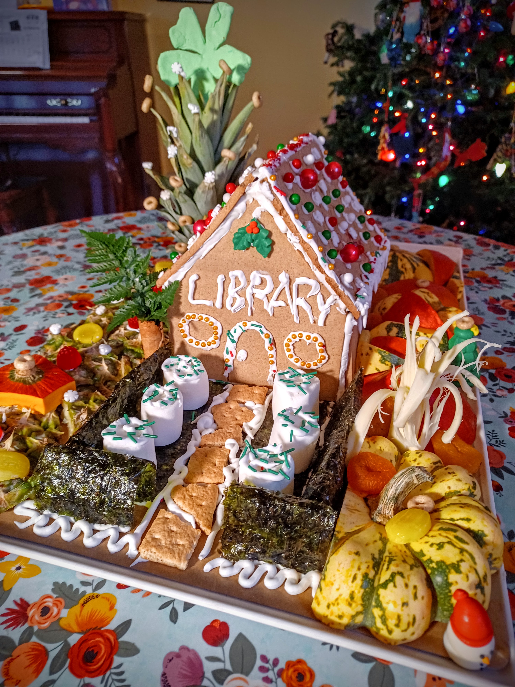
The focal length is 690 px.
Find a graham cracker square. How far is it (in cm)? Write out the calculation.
Location: (170, 541)
Edge pixels: (140, 544), (198, 538)
Span in the image = sqrt((198 - 140)^2 + (544 - 538)^2) = 58 px
Real span: about 3.5 cm
Depth = focal length * real span / span in the image = 690 * 3.5 / 58 = 41.6 cm
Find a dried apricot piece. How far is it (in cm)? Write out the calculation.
Location: (369, 473)
Edge pixels: (347, 477), (395, 468)
Span in the image = sqrt((395 - 347)^2 + (477 - 468)^2) = 49 px
Real span: about 3.1 cm
Depth = focal length * real span / span in the image = 690 * 3.1 / 49 = 43.7 cm
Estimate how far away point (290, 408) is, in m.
0.475
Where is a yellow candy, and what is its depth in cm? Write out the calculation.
Location: (408, 525)
Edge pixels: (387, 535), (430, 517)
Span in the image = sqrt((430 - 387)^2 + (535 - 517)^2) = 47 px
Real span: about 2.6 cm
Depth = focal length * real span / span in the image = 690 * 2.6 / 47 = 38.2 cm
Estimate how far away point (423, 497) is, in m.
0.410
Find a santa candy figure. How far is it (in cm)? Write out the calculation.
Location: (469, 633)
Edge pixels: (463, 589), (474, 670)
Span in the image = sqrt((474 - 463)^2 + (670 - 589)^2) = 82 px
Real span: about 4.1 cm
Depth = focal length * real span / span in the image = 690 * 4.1 / 82 = 34.5 cm
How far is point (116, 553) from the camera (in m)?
0.408
